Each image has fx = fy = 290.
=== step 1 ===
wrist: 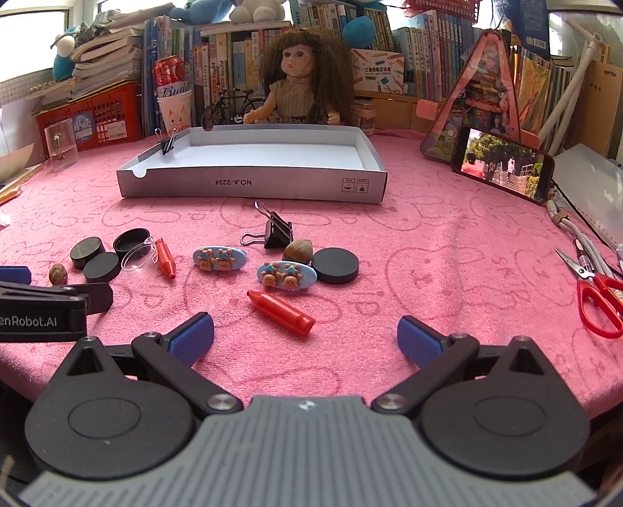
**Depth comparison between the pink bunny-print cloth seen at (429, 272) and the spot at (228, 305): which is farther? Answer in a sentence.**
I'd go with the pink bunny-print cloth seen at (429, 272).

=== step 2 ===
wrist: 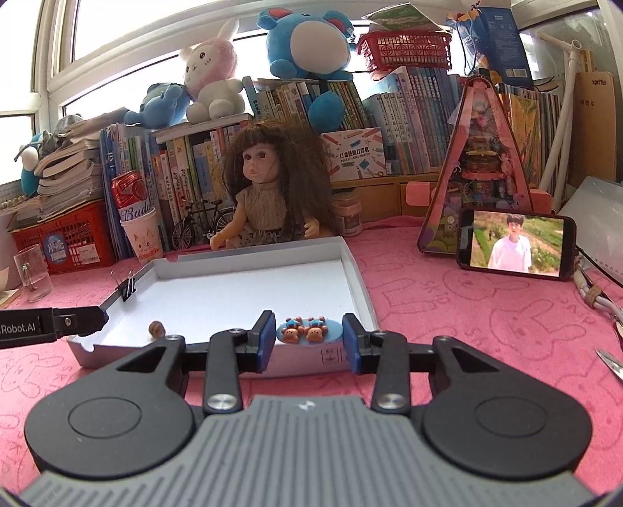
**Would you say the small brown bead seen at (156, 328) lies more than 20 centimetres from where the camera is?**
Yes.

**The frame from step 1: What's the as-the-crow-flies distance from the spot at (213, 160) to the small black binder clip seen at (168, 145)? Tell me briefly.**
8.0 centimetres

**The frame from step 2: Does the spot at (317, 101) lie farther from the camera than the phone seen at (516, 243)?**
Yes.

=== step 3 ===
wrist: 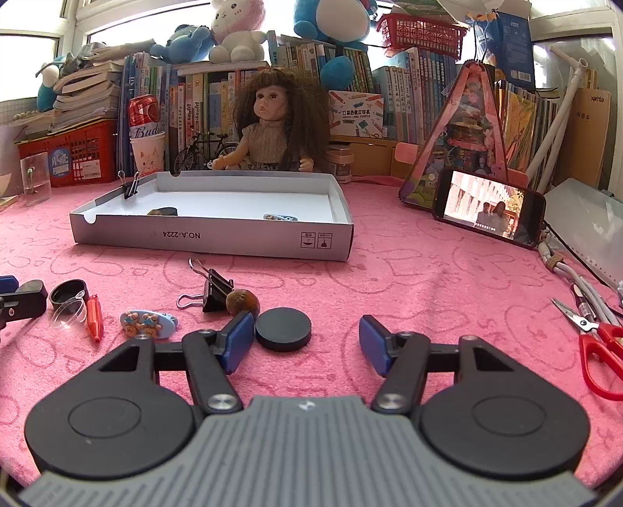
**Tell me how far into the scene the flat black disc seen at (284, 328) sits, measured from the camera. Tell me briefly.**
16.4 centimetres or so.

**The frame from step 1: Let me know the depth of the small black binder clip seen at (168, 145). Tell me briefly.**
38.9 centimetres from the camera.

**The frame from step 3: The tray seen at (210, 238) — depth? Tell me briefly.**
Close to 24.9 centimetres.

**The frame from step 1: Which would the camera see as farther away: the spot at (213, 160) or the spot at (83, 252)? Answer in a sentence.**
The spot at (213, 160) is deeper.

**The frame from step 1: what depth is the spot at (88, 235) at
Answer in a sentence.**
The camera is 23.1 centimetres from the spot at (88, 235).

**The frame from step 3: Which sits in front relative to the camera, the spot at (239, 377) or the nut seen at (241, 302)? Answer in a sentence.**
It's the spot at (239, 377).

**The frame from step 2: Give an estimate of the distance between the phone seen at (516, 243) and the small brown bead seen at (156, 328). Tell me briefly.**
About 43.1 centimetres, straight-line.

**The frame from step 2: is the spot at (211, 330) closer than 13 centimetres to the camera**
No.

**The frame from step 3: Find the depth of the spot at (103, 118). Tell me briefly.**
Roughly 48.7 centimetres from the viewpoint.

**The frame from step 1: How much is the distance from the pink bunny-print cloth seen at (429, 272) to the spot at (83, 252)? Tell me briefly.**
About 28.1 centimetres, straight-line.

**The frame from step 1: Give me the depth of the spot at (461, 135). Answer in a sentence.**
It's 38.9 centimetres away.

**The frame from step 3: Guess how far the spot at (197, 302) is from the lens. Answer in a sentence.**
It's roughly 19.3 centimetres from the lens.

